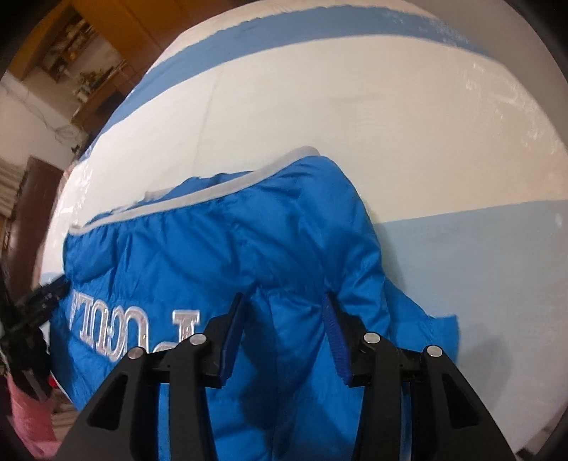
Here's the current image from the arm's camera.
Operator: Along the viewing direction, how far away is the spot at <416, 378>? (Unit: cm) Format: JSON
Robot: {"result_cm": 6.0}
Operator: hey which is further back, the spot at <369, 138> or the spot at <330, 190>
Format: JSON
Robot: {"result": "spot at <369, 138>"}
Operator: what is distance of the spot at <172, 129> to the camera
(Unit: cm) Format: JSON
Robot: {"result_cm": 23.5}
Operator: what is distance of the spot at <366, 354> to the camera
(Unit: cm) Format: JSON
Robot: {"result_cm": 7.1}
